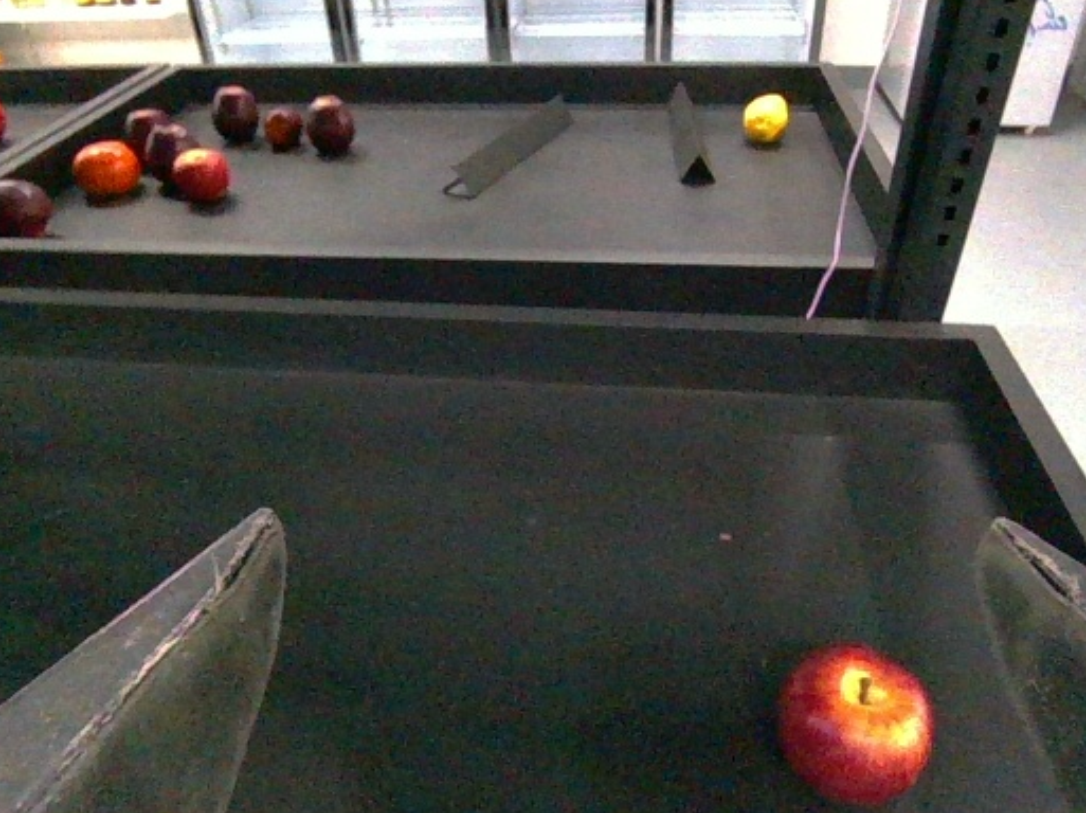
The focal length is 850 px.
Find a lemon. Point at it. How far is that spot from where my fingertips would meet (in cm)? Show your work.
Where the fingertips would meet: at (627, 546), depth ≈ 10.0 cm
Lemon: at (767, 117), depth ≈ 133.5 cm
Ahead = object depth − fingertip depth = 133.5 − 10.0 = 123.5 cm
Right of the fingertips ≈ 31.9 cm
Down from the fingertips ≈ -40.3 cm
Distance = √(ahead² + right² + down²) = √(123.5² + 31.9² + (-40.3)²) = 133.8 cm
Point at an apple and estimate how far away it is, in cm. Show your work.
Location: (856, 727)
Opposite edges: (813, 786), (895, 663)
Apparent size = √((895 − 813)² + (786 − 663)²) = 148 px
True size ≈ 8.2 cm
Depth = focal length × true size / apparent size = 850 × 8.2 / 148 = 47.1 cm
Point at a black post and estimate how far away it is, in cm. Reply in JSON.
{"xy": [964, 70], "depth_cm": 65.6}
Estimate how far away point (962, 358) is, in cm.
76.3
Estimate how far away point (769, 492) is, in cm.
69.3
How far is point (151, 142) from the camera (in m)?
1.256
